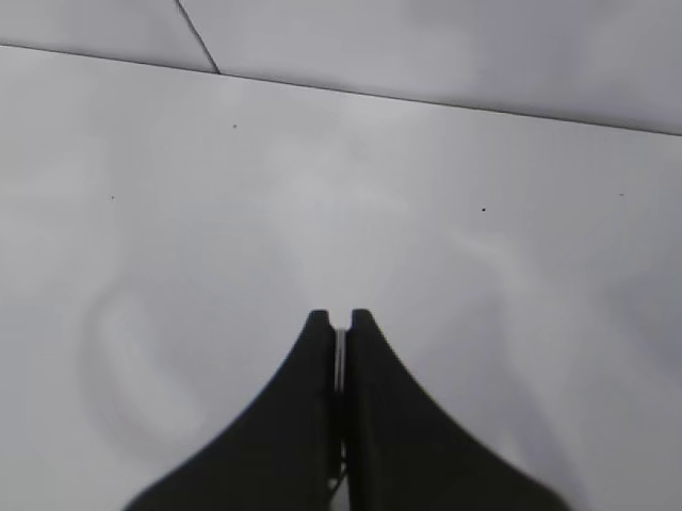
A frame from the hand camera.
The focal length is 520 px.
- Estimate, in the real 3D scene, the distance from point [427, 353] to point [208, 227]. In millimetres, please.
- About 146 millimetres, straight-line.
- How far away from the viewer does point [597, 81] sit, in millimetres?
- Around 267 millimetres.
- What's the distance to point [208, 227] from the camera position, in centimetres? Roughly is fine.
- About 31 centimetres.
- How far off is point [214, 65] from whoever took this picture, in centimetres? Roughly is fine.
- Looks like 35 centimetres.
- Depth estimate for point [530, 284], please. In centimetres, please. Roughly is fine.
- That's 26 centimetres.
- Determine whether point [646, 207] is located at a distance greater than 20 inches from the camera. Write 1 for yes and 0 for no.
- 0
